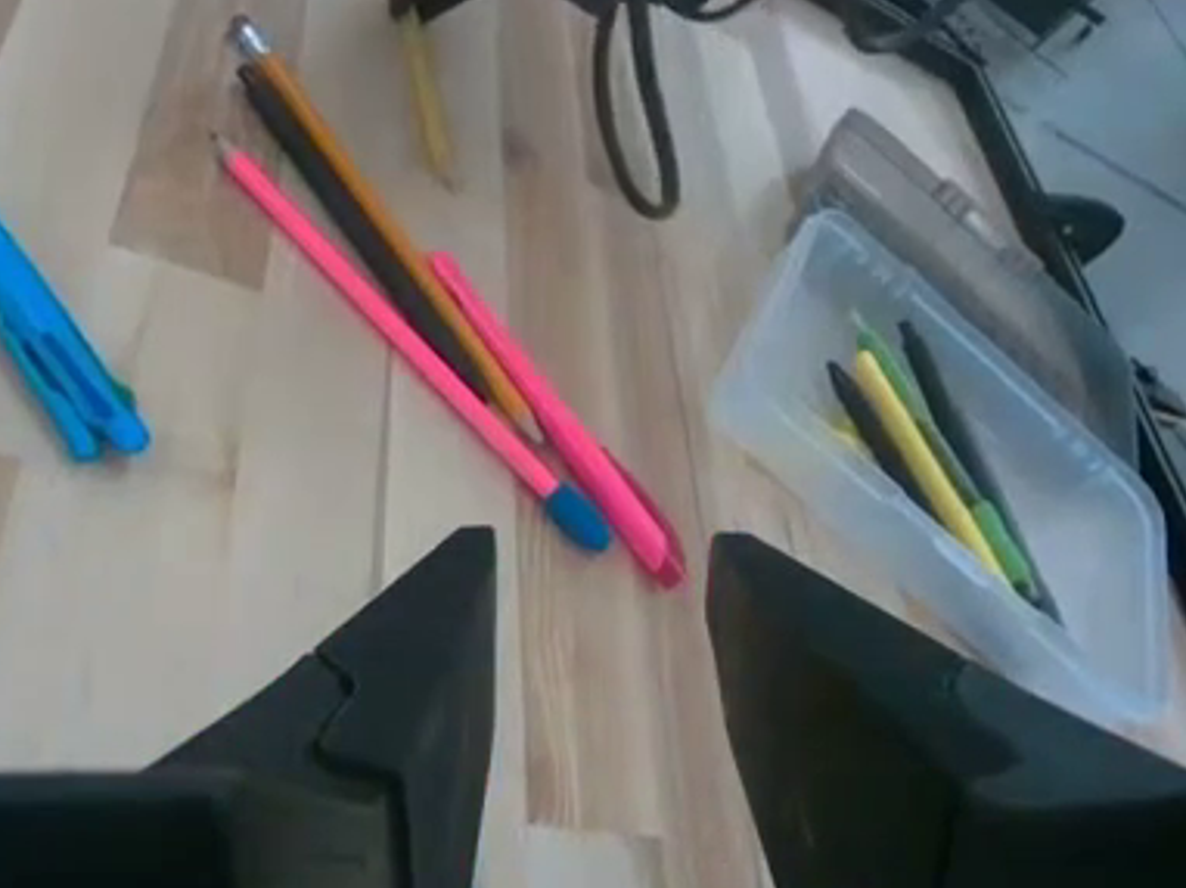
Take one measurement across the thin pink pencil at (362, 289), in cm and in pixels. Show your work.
Real span ≈ 18.4 cm
Edges: (216, 133), (603, 546)
Span in the image = √((603 − 216)² + (546 − 133)²) = 566 px
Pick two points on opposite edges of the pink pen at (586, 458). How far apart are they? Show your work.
Real span ≈ 13.8 cm
Edges: (430, 255), (682, 582)
Span in the image = √((682 − 430)² + (582 − 255)²) = 413 px
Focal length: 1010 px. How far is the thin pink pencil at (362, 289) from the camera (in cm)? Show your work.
Distance = focal length × real span / span in the image = 1010 × 18.4 / 566 = 32.8 cm
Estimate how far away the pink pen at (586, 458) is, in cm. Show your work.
Distance = focal length × real span / span in the image = 1010 × 13.8 / 413 = 33.7 cm
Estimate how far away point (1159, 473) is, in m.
0.54
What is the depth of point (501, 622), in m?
0.29
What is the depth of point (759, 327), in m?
0.38
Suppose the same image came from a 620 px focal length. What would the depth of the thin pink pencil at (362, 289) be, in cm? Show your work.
Distance = focal length × real span / span in the image = 620 × 18.4 / 566 = 20.2 cm
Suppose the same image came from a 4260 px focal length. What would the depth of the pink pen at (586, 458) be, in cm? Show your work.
Distance = focal length × real span / span in the image = 4260 × 13.8 / 413 = 142.3 cm
